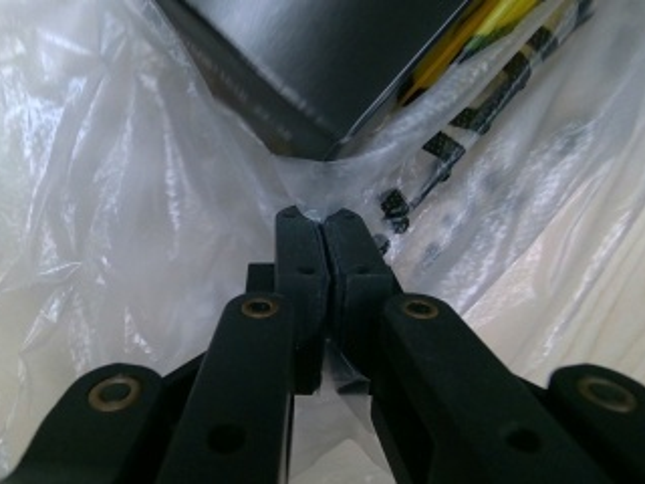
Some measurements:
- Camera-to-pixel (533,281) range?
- 0.134m
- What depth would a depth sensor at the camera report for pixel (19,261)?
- 0.114m
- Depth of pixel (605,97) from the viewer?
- 0.138m
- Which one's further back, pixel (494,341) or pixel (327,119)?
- pixel (494,341)
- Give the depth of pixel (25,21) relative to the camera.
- 0.117m
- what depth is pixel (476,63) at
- 0.125m
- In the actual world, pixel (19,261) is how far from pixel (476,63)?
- 0.138m
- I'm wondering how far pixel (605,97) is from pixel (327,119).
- 0.103m
